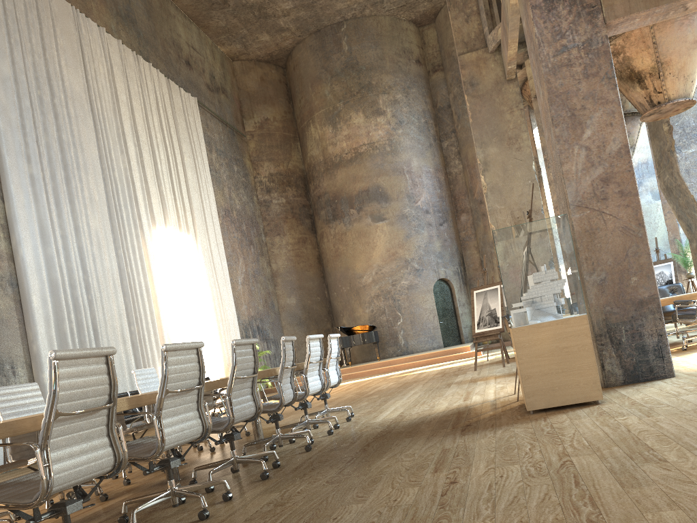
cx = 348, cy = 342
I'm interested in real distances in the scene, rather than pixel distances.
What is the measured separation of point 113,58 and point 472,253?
1263cm

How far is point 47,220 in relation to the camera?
10.1 m

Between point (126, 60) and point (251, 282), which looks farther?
point (251, 282)

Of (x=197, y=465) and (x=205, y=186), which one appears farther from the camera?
(x=205, y=186)

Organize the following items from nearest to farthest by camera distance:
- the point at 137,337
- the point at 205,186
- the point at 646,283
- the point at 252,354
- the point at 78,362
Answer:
1. the point at 78,362
2. the point at 252,354
3. the point at 646,283
4. the point at 137,337
5. the point at 205,186

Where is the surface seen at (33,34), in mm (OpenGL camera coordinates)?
(-5636, 5512, -10708)

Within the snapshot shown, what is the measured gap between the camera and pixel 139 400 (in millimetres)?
3408

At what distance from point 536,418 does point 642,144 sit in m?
18.3

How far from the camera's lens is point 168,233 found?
14.1 metres

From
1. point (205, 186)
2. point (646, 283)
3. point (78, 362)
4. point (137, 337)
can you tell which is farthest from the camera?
point (205, 186)

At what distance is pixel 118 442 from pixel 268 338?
54.1ft

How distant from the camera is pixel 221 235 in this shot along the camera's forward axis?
1699 centimetres

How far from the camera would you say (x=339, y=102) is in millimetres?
19896

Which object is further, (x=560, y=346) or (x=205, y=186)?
(x=205, y=186)

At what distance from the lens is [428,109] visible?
20.6m

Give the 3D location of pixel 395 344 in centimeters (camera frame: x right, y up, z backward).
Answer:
(155, -8, -1964)

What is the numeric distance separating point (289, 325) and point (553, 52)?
626 inches

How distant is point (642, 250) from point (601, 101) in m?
1.44

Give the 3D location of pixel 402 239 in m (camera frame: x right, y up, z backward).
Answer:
(1.77, 3.38, -19.60)

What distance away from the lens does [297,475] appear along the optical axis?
4.18m

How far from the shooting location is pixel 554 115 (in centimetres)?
565

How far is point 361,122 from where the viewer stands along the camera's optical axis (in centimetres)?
1970

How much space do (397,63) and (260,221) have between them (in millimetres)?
6966
